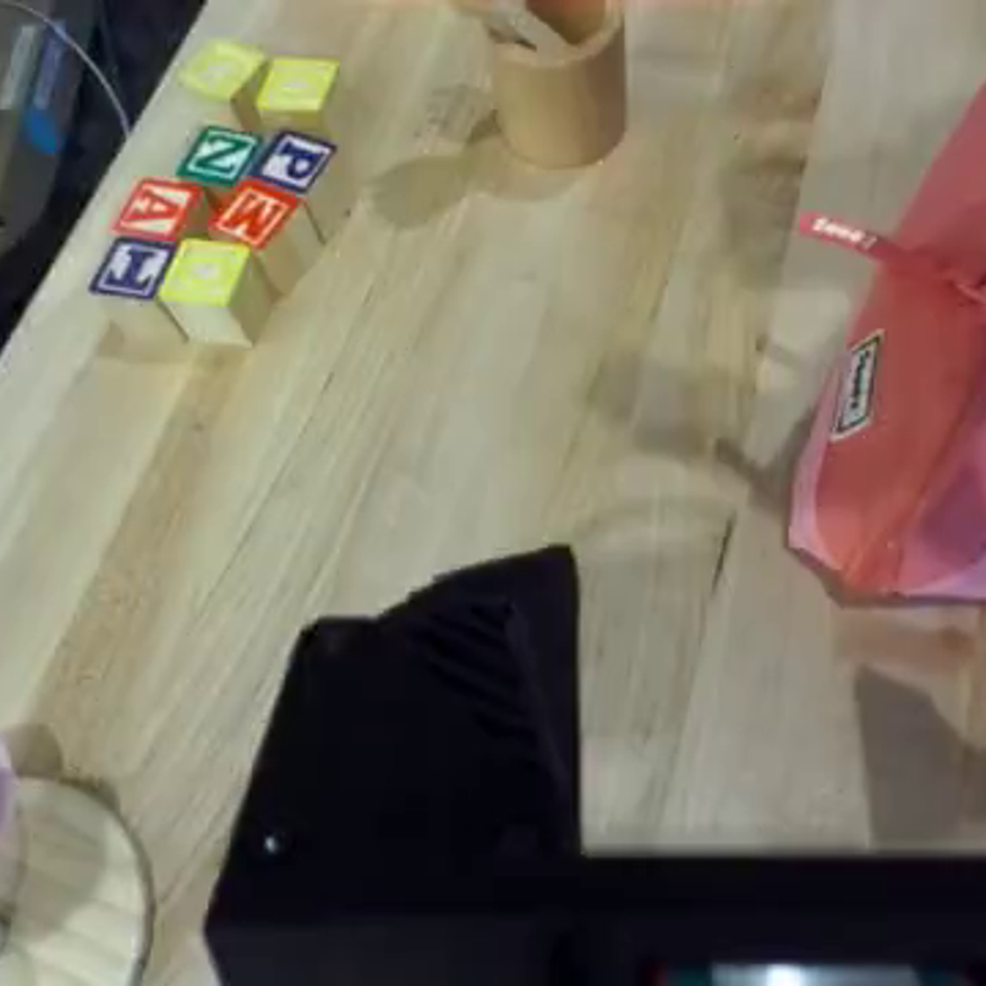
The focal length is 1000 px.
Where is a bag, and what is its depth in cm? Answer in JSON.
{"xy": [973, 373], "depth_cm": 28.4}
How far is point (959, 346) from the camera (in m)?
0.286
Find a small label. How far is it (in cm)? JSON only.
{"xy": [864, 357], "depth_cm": 33.6}
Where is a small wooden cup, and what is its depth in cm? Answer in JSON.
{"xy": [560, 91], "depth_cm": 40.9}
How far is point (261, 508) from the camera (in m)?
0.385
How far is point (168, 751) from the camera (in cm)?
34.7
